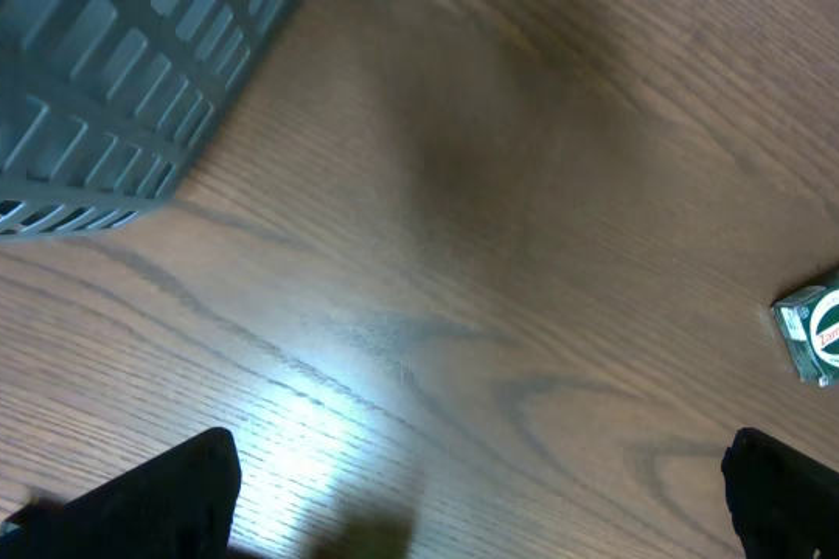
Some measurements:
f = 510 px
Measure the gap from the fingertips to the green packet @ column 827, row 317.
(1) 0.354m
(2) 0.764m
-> (1) 0.354m
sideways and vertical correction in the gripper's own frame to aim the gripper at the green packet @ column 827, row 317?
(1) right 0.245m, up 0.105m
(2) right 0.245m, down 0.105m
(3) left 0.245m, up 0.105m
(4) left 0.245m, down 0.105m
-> (2) right 0.245m, down 0.105m
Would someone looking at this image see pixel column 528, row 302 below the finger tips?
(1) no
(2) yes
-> (1) no
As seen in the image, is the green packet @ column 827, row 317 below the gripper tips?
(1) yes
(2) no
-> (2) no
